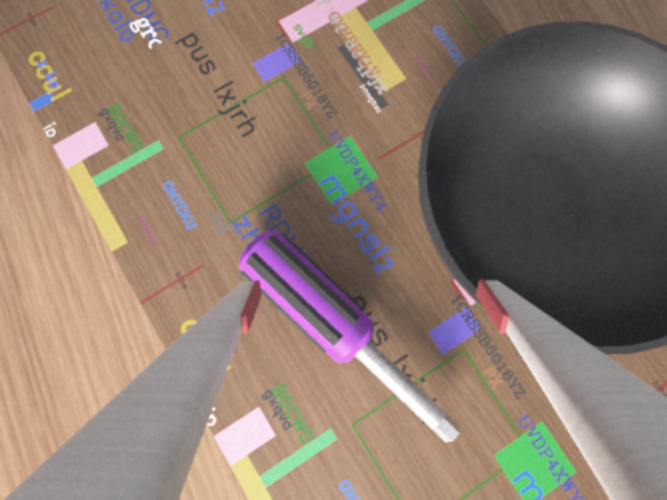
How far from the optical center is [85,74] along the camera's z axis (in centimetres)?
19.8

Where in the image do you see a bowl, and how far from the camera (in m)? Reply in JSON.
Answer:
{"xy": [558, 177], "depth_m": 0.189}

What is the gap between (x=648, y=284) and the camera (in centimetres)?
16.4

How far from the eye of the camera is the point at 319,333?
0.16m

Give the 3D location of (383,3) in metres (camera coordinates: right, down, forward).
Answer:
(0.029, -0.145, 0.207)

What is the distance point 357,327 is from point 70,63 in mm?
217

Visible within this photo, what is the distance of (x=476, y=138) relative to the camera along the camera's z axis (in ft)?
0.61

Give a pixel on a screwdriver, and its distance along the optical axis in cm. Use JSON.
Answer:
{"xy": [331, 319], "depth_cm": 15.5}

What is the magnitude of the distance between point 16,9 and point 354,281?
25.0 cm

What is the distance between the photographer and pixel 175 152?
193 mm

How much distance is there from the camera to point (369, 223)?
188mm

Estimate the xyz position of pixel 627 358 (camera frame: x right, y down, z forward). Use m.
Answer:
(0.150, 0.056, 0.180)

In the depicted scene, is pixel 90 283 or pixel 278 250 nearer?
pixel 278 250

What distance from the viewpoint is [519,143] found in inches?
7.51

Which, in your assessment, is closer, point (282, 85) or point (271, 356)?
point (271, 356)

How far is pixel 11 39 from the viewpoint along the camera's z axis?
20.1 centimetres

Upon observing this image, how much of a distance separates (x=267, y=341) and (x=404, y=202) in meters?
0.10

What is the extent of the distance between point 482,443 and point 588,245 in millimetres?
115
